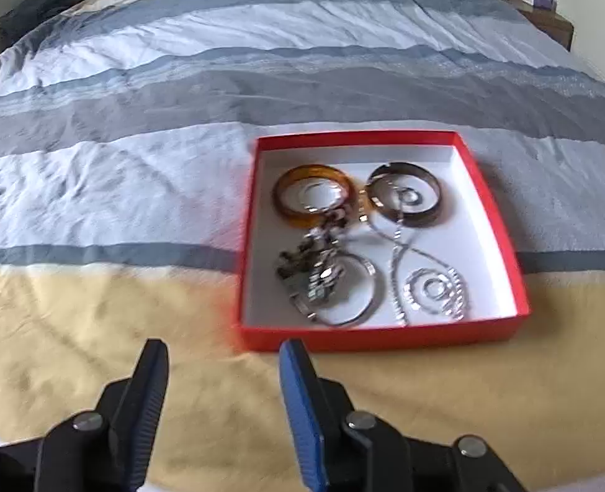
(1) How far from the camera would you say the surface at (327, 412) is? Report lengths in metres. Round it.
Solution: about 0.08 m
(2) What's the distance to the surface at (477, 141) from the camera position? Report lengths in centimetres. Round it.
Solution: about 39 cm
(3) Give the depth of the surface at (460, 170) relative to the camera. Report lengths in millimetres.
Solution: about 348 mm
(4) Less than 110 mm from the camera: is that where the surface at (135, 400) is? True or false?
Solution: true
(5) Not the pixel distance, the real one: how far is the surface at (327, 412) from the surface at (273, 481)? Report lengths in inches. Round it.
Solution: about 6 in
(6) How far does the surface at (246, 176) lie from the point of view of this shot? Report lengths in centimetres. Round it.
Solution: about 37 cm
